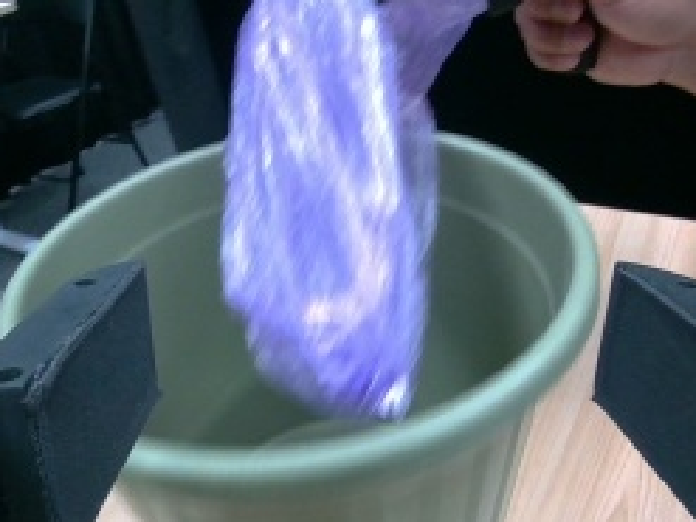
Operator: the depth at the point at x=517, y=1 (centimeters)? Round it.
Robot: Around 31 cm
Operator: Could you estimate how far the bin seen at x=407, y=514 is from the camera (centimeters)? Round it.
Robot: Around 16 cm
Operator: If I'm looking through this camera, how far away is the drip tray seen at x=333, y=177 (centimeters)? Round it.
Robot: No drip tray in view
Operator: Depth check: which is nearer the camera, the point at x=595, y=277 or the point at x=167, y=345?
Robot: The point at x=595, y=277
